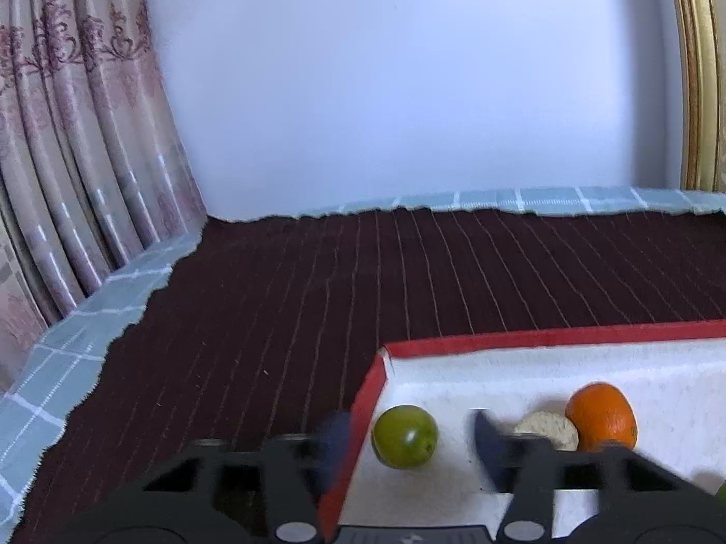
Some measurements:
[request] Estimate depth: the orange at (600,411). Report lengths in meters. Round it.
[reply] 0.17 metres
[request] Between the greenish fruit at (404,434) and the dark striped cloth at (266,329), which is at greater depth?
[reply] the dark striped cloth
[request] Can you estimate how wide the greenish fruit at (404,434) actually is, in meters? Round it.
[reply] 0.03 metres
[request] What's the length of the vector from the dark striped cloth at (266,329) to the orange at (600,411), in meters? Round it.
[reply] 0.28 metres
